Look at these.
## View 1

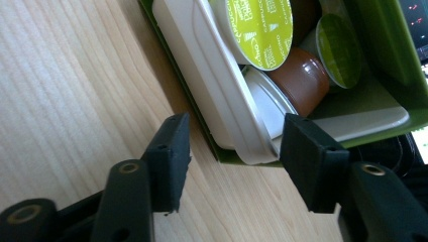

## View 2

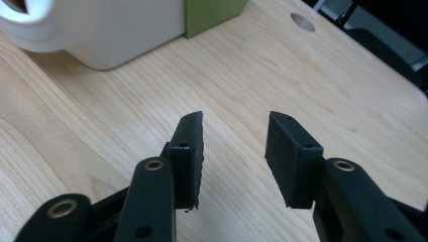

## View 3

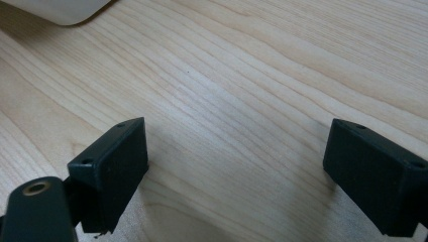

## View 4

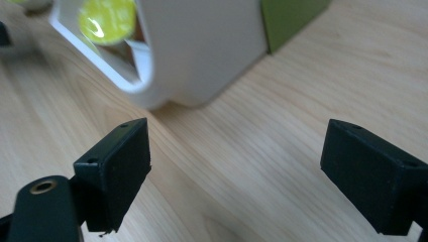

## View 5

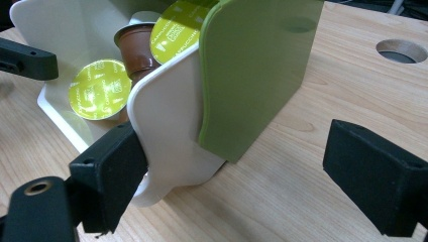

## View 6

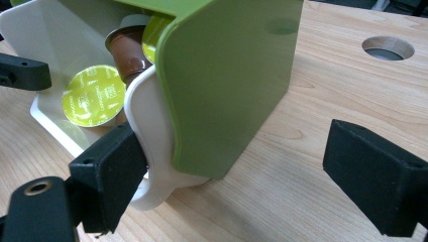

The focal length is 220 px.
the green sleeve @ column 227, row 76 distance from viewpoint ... 0.114 m.
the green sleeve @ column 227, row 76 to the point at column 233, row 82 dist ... 0.009 m.
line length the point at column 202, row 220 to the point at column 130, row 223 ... 0.054 m.
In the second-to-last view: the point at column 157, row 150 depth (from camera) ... 0.094 m.
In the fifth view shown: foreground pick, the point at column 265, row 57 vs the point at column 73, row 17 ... The point at column 265, row 57.
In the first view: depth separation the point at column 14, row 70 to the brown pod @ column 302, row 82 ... 0.040 m.
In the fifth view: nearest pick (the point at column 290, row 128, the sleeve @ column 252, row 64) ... The sleeve @ column 252, row 64.
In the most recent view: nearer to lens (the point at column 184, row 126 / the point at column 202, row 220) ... The point at column 184, row 126.
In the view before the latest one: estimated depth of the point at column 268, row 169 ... 0.175 m.
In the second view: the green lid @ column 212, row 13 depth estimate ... 0.229 m.
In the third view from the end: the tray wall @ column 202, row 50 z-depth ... 0.140 m.
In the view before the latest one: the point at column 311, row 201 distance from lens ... 0.157 m.
